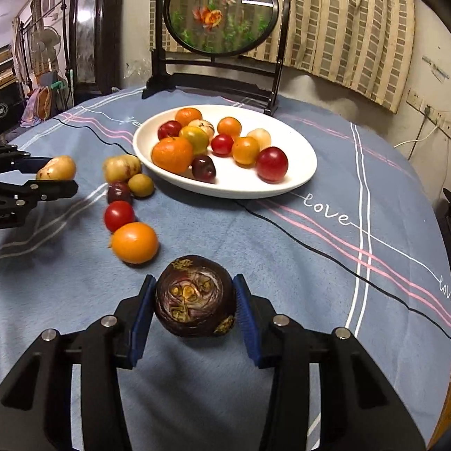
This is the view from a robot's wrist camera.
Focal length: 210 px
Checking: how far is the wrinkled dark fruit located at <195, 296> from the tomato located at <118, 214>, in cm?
About 11.9 cm.
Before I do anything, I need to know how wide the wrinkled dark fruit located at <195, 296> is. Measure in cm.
Just about 4.0 cm.
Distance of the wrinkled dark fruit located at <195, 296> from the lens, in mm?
About 99 mm.
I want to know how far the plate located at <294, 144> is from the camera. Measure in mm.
It's roughly 288 mm from the lens.
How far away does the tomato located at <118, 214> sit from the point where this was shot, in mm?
The camera is 185 mm from the tomato located at <118, 214>.
